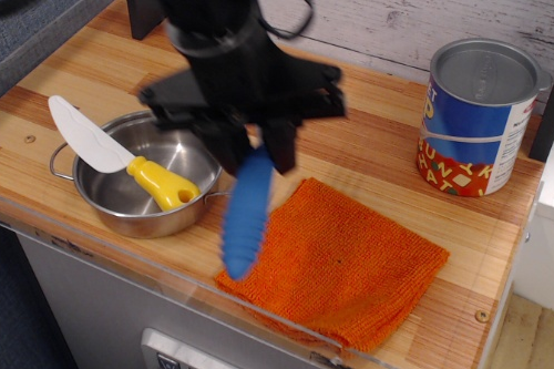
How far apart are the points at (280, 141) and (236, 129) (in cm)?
3.6
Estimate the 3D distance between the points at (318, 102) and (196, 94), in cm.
6.0
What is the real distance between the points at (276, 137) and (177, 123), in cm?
5.3
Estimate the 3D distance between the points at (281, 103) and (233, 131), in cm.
4.2
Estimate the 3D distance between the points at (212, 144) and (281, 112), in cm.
4.3
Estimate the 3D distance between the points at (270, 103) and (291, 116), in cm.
1.2
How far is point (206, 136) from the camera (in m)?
0.34
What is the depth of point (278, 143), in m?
0.34
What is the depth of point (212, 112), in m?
0.34
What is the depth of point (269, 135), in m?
0.34
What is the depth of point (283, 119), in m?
0.33
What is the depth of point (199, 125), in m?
0.34
